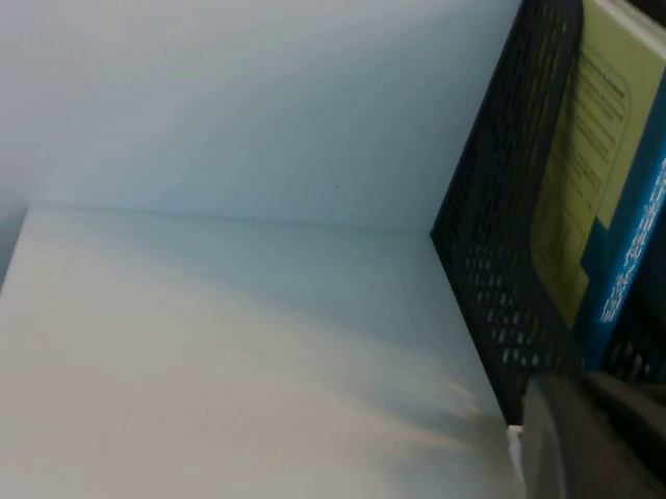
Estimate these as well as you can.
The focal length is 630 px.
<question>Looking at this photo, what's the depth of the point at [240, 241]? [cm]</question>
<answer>59.3 centimeters</answer>
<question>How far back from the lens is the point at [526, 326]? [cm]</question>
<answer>49.9 centimeters</answer>
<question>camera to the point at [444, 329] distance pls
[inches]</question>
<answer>23.0 inches</answer>
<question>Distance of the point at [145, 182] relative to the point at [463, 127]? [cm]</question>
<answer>30.8 centimeters</answer>
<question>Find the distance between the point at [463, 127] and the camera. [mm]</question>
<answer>618 millimeters</answer>
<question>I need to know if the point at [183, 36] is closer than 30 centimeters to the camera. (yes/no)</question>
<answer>No</answer>
